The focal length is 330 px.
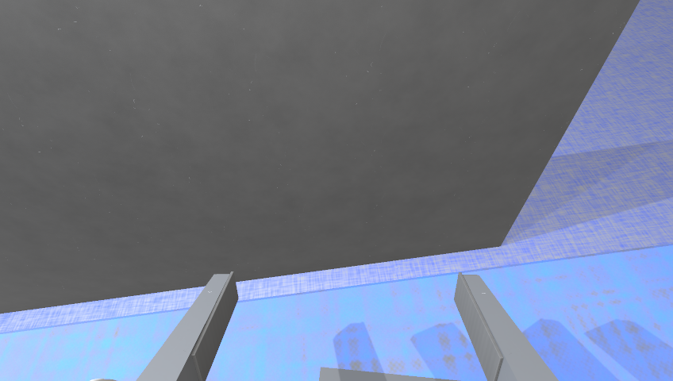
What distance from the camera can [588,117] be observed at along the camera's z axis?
3.785 feet

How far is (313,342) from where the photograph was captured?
0.170m

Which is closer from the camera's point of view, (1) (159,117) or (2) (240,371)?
(2) (240,371)

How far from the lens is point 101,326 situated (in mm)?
189

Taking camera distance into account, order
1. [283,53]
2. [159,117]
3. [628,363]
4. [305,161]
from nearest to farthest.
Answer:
[628,363]
[283,53]
[159,117]
[305,161]

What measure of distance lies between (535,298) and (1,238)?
92.7 centimetres

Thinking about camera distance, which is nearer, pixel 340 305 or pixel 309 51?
pixel 340 305

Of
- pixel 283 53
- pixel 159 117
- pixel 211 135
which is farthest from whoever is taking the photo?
pixel 211 135

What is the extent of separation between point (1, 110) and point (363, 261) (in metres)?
0.753

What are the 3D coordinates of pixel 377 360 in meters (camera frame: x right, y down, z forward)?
(0.020, 0.083, 0.162)

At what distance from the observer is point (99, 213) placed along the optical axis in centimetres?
63.7

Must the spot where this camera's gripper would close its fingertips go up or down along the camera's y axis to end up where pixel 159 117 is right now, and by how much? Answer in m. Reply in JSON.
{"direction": "up", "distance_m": 0.141}

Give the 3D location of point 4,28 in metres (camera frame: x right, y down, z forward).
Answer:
(-0.369, -0.180, 0.368)

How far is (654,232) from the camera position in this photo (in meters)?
0.876

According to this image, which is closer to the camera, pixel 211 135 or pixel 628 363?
pixel 628 363

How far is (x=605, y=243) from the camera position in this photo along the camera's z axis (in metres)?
0.872

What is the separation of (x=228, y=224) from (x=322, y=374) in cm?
58.6

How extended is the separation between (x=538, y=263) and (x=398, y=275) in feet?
2.391

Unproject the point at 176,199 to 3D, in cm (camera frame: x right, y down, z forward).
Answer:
(-30.1, 1.7, 62.4)

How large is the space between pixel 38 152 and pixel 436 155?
0.641m

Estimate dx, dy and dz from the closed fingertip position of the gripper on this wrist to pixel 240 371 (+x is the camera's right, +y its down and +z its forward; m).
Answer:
(-0.051, 0.055, 0.041)

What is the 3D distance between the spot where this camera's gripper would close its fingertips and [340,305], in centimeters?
6.2

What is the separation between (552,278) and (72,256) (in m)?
0.918

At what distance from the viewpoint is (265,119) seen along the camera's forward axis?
19.58 inches

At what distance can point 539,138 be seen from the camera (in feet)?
1.912

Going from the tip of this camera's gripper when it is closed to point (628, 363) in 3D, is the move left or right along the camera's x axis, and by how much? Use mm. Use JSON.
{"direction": "right", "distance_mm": 128}

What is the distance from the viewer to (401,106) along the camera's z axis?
19.75 inches
